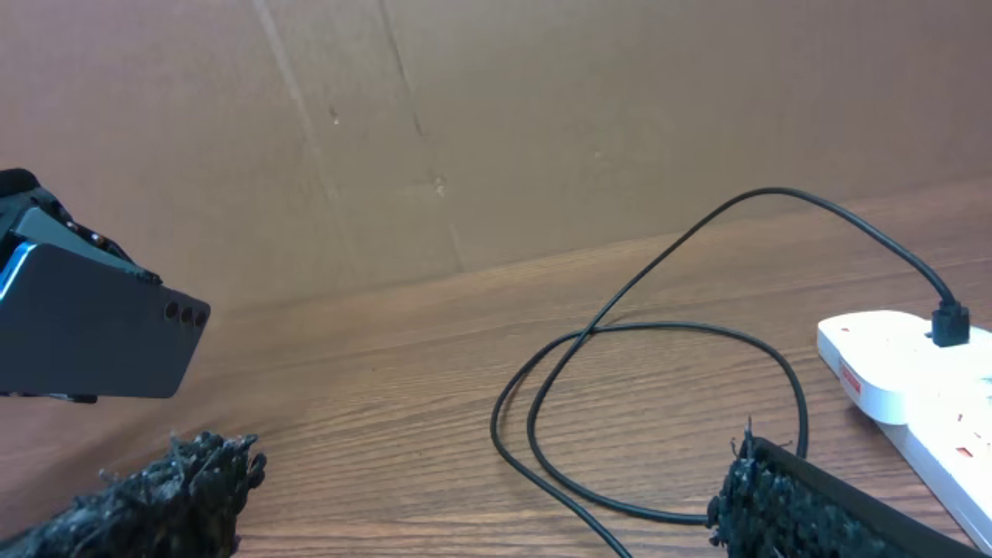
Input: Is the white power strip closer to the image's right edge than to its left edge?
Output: Yes
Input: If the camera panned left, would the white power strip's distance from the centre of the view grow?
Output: Yes
